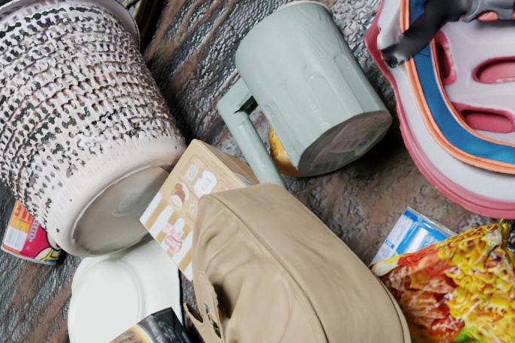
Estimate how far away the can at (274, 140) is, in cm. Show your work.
Edges: (310, 0), (281, 174)
Actual span ≈ 15.4 cm
Apparent span = √((310 - 281)² + (174 - 0)²) = 176 px
Focal length ≈ 690 px
Depth = focal length × actual span / apparent span = 690 × 15.4 / 176 = 60.4 cm
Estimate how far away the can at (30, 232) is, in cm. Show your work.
Edges: (4, 232), (64, 254)
Actual span ≈ 7.4 cm
Apparent span = √((64 - 4)² + (254 - 232)²) = 64 px
Depth = focal length × actual span / apparent span = 690 × 7.4 / 64 = 79.8 cm
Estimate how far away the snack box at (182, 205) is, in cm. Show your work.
Edges: (235, 157), (167, 255)
Actual span ≈ 10.7 cm
Apparent span = √((235 - 167)² + (255 - 157)²) = 119 px
Depth = focal length × actual span / apparent span = 690 × 10.7 / 119 = 62.0 cm
